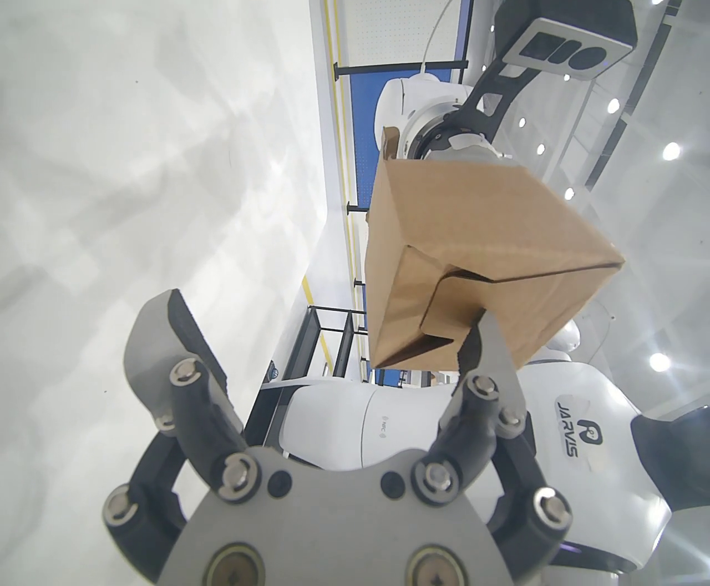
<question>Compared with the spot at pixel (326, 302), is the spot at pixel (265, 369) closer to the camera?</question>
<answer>Yep.</answer>
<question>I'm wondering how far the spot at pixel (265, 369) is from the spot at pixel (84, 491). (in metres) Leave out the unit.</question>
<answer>0.3</answer>
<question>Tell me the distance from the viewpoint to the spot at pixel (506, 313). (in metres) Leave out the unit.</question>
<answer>0.1</answer>
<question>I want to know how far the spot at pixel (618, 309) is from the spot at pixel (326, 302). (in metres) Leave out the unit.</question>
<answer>3.5</answer>
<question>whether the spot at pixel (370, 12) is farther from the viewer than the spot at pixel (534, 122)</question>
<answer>Nope.</answer>
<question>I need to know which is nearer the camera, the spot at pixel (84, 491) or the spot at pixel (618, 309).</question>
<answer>spot at pixel (84, 491)</answer>
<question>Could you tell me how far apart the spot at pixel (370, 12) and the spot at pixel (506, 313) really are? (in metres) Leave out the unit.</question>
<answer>3.1</answer>
